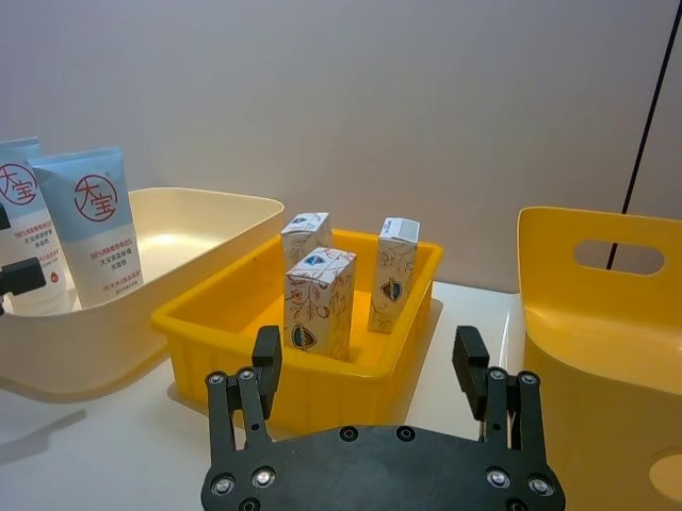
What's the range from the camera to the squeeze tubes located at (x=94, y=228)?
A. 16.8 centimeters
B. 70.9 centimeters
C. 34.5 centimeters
C
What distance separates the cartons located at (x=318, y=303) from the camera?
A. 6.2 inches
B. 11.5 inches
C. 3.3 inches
B
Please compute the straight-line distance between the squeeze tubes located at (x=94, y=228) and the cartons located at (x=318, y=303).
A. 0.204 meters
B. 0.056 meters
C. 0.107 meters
A
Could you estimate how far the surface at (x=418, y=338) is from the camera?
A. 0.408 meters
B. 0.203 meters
A
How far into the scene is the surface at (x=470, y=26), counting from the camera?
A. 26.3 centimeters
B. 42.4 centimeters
B
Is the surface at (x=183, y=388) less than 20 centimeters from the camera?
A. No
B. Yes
A
